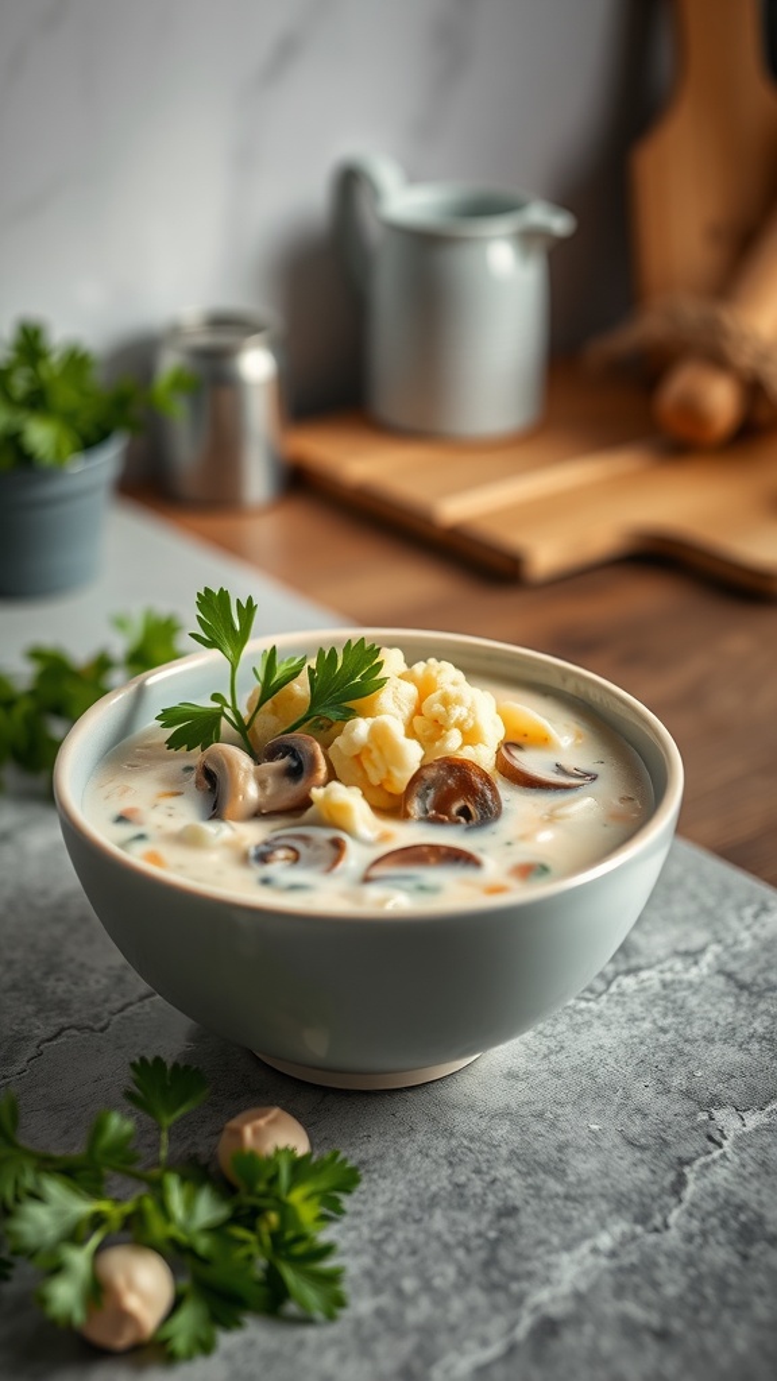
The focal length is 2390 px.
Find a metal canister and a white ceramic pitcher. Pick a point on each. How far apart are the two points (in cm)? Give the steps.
Metal canister: pixel (224, 410), depth: about 109.0 cm
White ceramic pitcher: pixel (448, 298), depth: about 110.0 cm
Difference across the image: about 11.5 cm
Depth difference = 110.0 - 109.0 = 1.0 cm
Straight-line distance = sqrt(difference across the image^2 + depth difference^2) = sqrt(11.5^2 + 1.0^2) = 11.5 cm
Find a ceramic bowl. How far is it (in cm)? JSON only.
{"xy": [364, 955], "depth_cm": 58.6}
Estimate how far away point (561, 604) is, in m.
0.998
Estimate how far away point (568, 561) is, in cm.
103.0
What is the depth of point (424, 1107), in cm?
65.2
